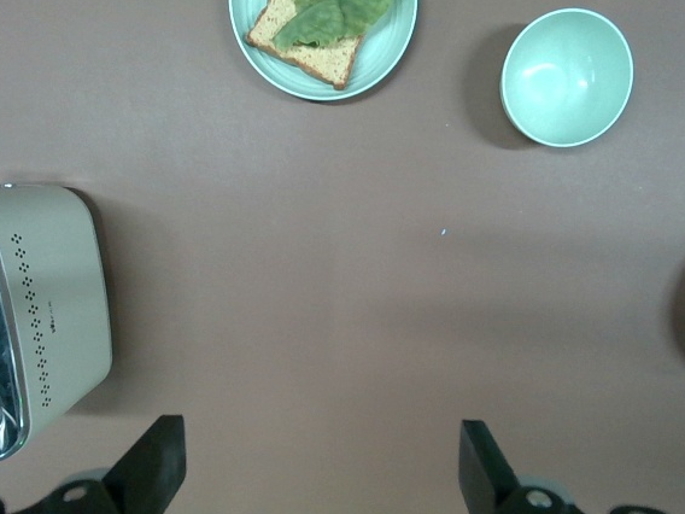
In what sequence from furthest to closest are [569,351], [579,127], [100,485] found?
[569,351] > [579,127] > [100,485]

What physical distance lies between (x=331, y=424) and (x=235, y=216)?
0.948 ft

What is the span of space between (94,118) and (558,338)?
614mm

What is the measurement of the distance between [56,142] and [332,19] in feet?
1.140

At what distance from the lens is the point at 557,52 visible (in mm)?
504

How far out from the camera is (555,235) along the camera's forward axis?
55.4cm

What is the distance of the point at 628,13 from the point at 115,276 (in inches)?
26.21

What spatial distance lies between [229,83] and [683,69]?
51.3 centimetres

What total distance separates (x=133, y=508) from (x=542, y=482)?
2.060ft

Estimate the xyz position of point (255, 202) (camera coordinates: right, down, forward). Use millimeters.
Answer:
(-103, -65, 556)

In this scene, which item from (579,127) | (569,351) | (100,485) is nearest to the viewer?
(100,485)

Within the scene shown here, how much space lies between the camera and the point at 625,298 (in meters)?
0.563

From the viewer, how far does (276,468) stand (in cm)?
61.0

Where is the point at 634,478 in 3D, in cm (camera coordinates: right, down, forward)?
(38.7, 29.3, 59.8)

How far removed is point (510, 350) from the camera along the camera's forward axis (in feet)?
1.893

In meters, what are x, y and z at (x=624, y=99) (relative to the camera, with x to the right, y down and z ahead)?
(0.293, -0.164, 0.480)

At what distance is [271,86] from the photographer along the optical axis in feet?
1.755

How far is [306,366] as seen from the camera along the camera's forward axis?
0.586m

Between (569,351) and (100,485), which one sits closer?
(100,485)

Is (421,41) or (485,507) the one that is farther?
(421,41)

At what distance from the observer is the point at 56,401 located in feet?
1.518

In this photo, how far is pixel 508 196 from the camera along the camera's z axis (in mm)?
548
